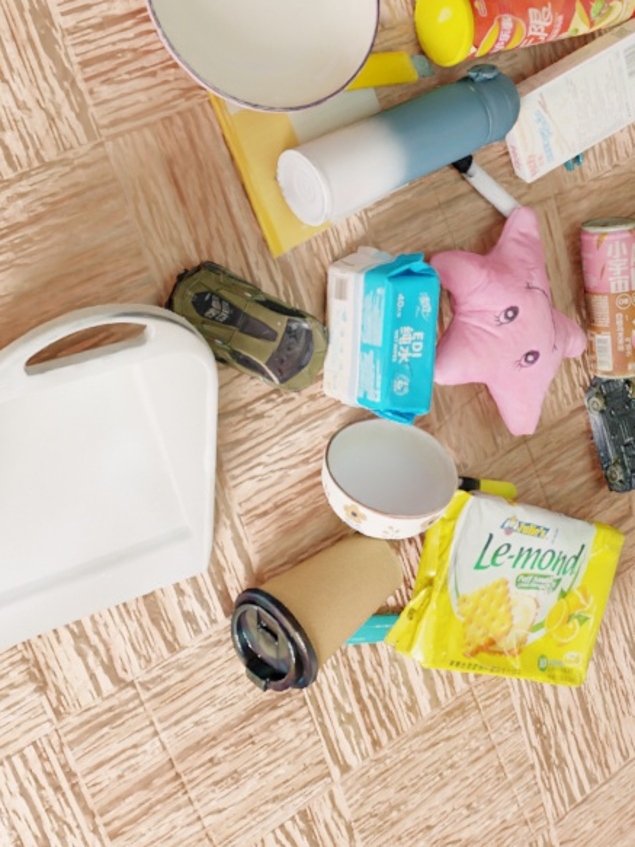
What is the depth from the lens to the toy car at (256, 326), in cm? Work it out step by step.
Opposite edges: (172, 288), (322, 369)
Real size across the view ~ 13.5 cm
Size in the image = sqrt((322 - 172)**2 + (369 - 288)**2) = 170 px
Focal length ~ 1330 px
Depth = focal length * real size / size in the image = 1330 * 13.5 / 170 = 105.6 cm
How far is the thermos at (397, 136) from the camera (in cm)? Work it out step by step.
Opposite edges: (283, 198), (518, 91)
Real size across the view ~ 21.0 cm
Size in the image = sqrt((518 - 283)**2 + (198 - 91)**2) = 258 px
Depth = focal length * real size / size in the image = 1330 * 21.0 / 258 = 108.3 cm
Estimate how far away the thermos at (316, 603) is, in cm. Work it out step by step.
Opposite edges: (239, 656), (401, 571)
Real size across the view ~ 15.1 cm
Size in the image = sqrt((401 - 239)**2 + (656 - 571)**2) = 183 px
Depth = focal length * real size / size in the image = 1330 * 15.1 / 183 = 109.7 cm
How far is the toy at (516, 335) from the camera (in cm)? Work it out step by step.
Opposite edges: (518, 207), (518, 437)
Real size across the view ~ 20.2 cm
Size in the image = 437 - 207 = 230 px
Depth = focal length * real size / size in the image = 1330 * 20.2 / 230 = 116.8 cm
